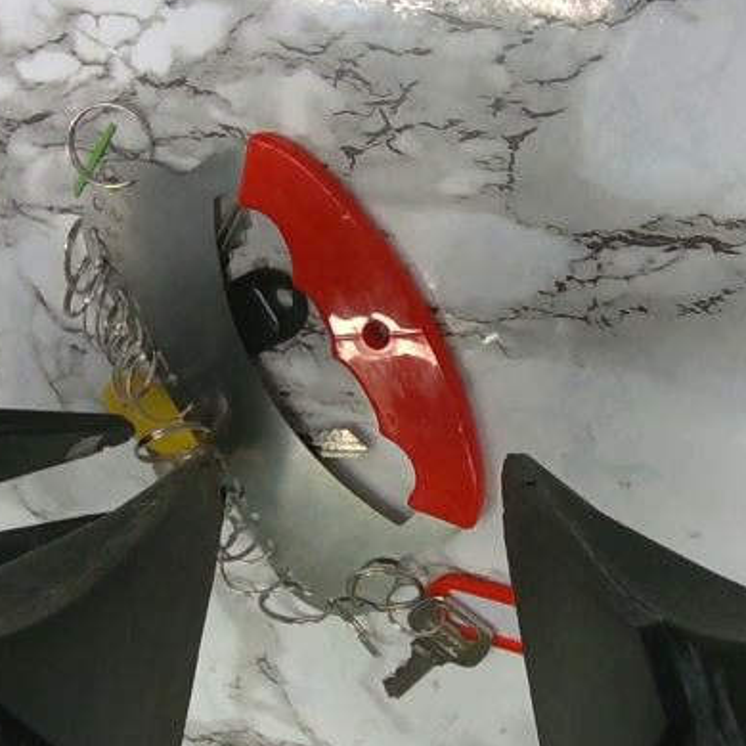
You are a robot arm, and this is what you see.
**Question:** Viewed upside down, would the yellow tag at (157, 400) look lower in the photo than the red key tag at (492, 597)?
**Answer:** yes

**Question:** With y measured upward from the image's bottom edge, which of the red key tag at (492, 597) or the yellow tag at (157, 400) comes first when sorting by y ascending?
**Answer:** the red key tag

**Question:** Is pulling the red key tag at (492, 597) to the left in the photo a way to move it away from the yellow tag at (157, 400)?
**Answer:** no

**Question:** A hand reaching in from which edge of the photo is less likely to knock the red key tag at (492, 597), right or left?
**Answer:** left

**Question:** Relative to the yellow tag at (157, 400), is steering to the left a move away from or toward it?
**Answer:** toward

